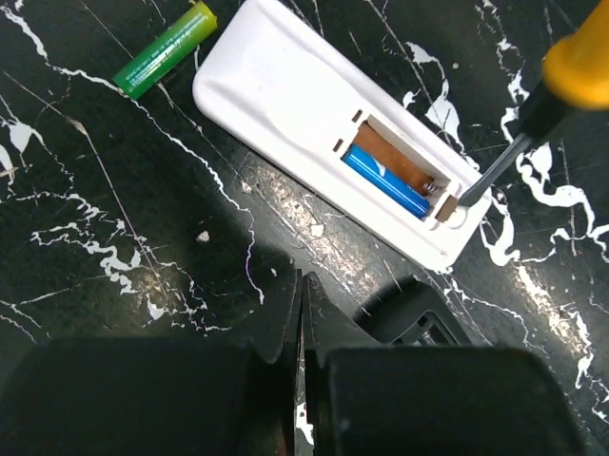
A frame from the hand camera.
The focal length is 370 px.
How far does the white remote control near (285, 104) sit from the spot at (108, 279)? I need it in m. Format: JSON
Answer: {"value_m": 0.098}
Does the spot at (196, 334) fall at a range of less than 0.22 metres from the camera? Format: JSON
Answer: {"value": true}
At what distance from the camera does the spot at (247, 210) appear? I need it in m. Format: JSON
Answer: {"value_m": 0.157}
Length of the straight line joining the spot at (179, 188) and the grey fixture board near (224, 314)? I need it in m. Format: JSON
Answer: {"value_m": null}
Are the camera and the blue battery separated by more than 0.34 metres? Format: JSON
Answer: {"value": false}
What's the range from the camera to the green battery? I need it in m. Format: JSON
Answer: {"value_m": 0.131}
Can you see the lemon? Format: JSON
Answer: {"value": false}
